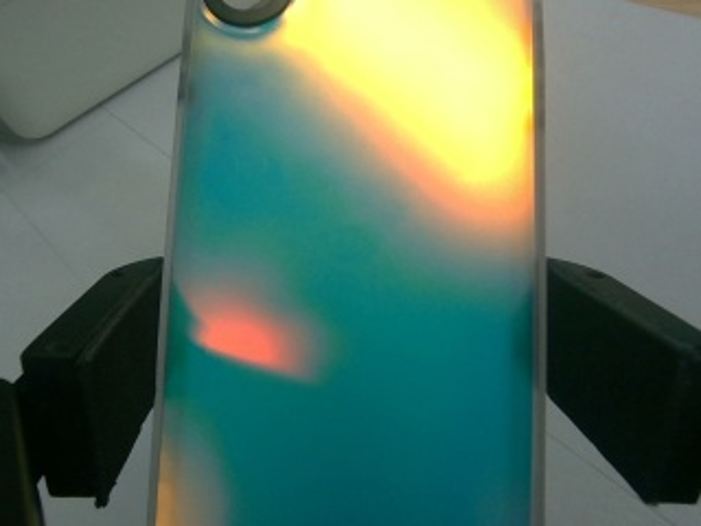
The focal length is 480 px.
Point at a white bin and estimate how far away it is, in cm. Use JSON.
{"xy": [47, 53], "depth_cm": 30.4}
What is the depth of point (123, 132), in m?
0.339
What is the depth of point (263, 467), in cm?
7.9
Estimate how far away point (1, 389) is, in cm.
6.2
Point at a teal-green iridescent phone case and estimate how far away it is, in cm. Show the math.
Position in the image: (347, 399)
Edges: (167, 262), (537, 262)
Apparent size = 537 - 167 = 370 px
Real size ~ 6.4 cm
Depth = focal length * real size / apparent size = 480 * 6.4 / 370 = 8.3 cm
